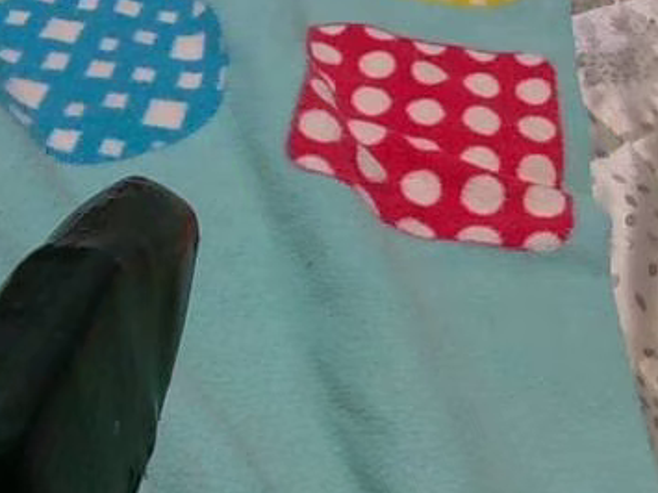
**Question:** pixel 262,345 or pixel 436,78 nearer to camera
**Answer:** pixel 262,345

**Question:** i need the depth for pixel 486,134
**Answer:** roughly 0.357 m

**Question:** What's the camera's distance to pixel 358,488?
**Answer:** roughly 0.243 m

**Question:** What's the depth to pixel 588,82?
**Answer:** roughly 0.397 m

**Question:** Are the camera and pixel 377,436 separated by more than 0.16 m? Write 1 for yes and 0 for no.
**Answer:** 1

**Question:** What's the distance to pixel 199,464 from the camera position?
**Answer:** roughly 0.242 m

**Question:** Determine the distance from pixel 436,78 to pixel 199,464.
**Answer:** roughly 0.225 m

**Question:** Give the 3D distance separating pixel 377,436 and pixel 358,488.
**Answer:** roughly 0.019 m

